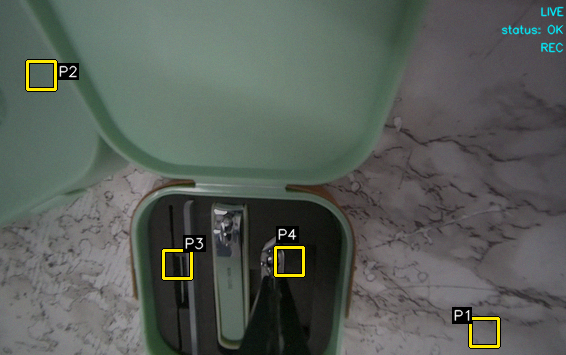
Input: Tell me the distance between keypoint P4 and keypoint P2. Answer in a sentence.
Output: The 3D distance between keypoint P4 and keypoint P2 comes to 12.7 cm.
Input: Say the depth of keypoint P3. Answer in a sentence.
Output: From where the picture was taken, keypoint P3 is about 11.1 cm away.
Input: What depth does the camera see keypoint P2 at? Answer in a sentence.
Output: The estimated depth of keypoint P2 from the camera is 7.7 cm.
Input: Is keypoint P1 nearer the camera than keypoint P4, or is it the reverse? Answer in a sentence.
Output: Comparing keypoint P1 with keypoint P4, the nearer to the camera is keypoint P4.
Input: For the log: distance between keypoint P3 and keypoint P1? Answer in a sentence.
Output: Keypoint P1 lies at a distance from keypoint P3 of about 18.3 cm.
